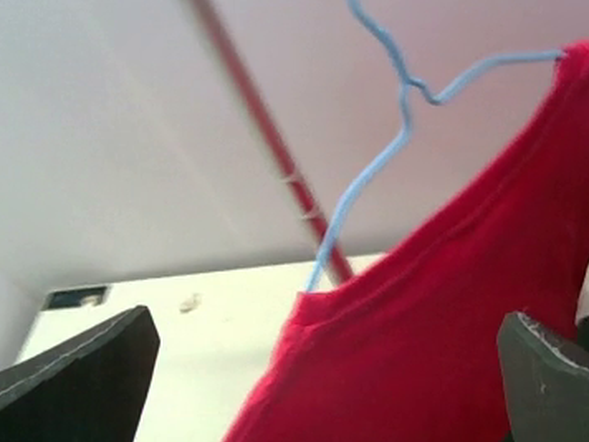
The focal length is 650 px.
Prompt: How much does the wrist need to advance for the fingertips to be even with the t-shirt @ [376, 411]?
Response: 0.086 m

Prompt: Does reaching the t-shirt @ [376, 411] mean moving the hand left or right?
Response: right

